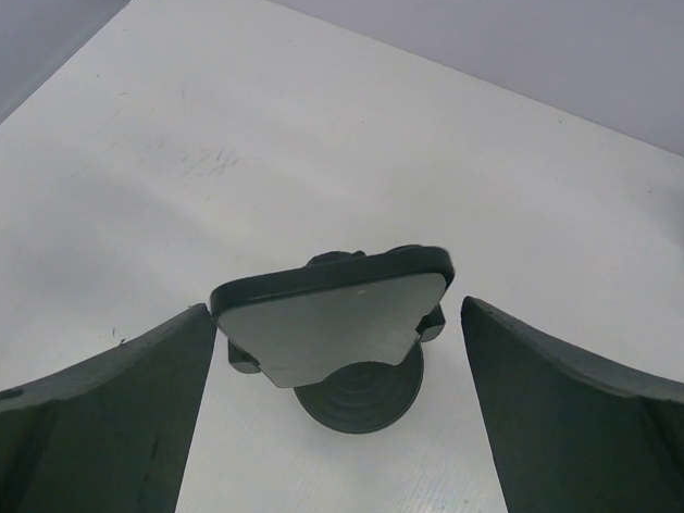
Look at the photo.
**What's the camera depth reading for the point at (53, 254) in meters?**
0.423 meters from the camera.

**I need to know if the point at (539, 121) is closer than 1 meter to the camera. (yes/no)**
Yes.

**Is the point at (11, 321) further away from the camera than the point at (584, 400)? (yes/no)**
Yes.

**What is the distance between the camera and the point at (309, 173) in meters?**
That's 0.440 meters.

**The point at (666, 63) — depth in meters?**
Depth: 0.362 meters.

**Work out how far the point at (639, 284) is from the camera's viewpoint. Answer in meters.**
Approximately 0.374 meters.

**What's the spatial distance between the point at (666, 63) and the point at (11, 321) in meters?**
Straight line: 0.633 meters.

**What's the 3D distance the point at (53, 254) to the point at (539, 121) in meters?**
Best guess: 0.520 meters.

